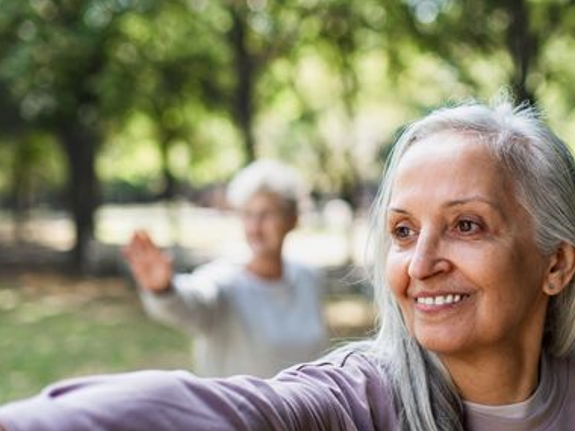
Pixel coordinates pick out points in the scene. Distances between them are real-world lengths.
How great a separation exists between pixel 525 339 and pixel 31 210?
62.7 metres

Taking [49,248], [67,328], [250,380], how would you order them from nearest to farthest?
[250,380] < [67,328] < [49,248]

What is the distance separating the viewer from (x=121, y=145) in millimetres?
35005

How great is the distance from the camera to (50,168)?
2010 inches

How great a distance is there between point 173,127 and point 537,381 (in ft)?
81.0

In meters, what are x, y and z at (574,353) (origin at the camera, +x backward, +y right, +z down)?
(-2.03, 0.61, 0.29)

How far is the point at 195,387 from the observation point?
1.43m

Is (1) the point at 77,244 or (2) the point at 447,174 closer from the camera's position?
(2) the point at 447,174

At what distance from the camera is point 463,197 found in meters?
1.78

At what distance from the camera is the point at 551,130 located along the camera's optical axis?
1976mm

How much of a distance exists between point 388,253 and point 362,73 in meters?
25.1

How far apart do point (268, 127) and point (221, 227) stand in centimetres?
858

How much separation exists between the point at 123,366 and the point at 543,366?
11.1 meters

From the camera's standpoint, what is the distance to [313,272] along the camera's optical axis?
4726 mm

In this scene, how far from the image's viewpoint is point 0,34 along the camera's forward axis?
1652 centimetres

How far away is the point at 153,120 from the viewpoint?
24595 millimetres

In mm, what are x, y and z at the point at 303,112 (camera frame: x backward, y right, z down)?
(-25230, 420, -2699)

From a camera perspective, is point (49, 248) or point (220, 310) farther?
point (49, 248)

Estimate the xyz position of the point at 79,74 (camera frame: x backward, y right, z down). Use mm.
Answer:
(-19918, -4294, -2900)

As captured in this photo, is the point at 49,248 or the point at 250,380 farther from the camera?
the point at 49,248

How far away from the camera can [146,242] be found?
398cm

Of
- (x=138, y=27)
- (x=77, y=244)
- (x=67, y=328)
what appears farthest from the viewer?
(x=77, y=244)

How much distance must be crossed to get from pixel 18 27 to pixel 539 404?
15.9 metres
